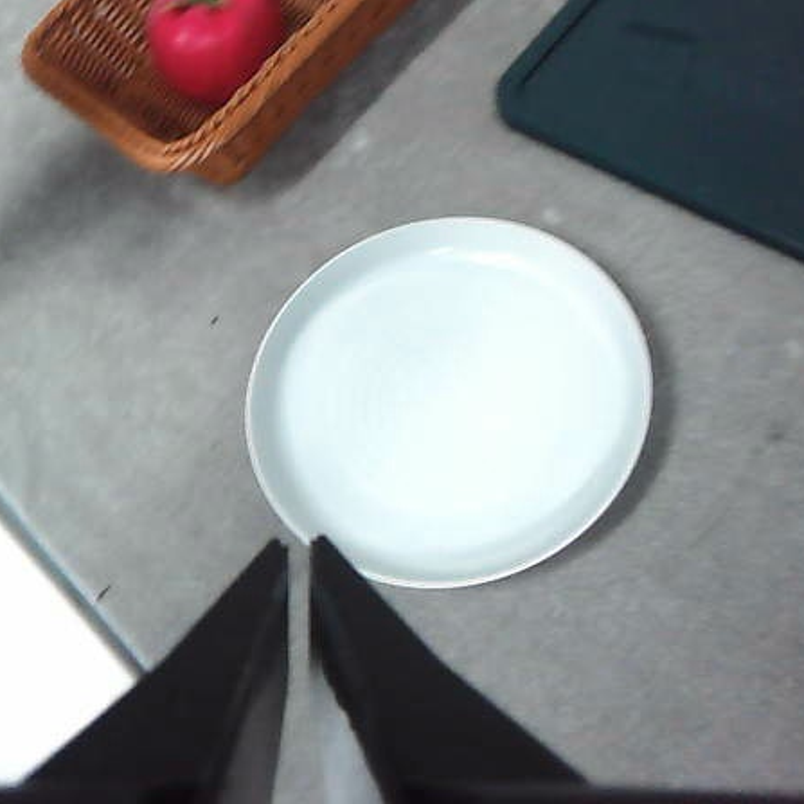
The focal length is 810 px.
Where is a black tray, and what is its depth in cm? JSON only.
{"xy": [695, 71], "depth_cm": 41.3}
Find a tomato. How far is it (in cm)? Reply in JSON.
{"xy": [214, 26], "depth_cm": 47.3}
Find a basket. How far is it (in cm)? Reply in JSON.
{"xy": [87, 53], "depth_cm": 54.0}
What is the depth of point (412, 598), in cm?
35.7
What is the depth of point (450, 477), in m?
0.37
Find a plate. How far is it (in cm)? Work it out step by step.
Position in the image: (450, 398)
Edges: (247, 402), (650, 402)
Size in pixels = 650 - 247 = 403 px
Actual size: about 18.5 cm
Depth = focal length * actual size / size in pixels = 810 * 18.5 / 403 = 37.2 cm
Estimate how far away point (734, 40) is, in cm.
41.3
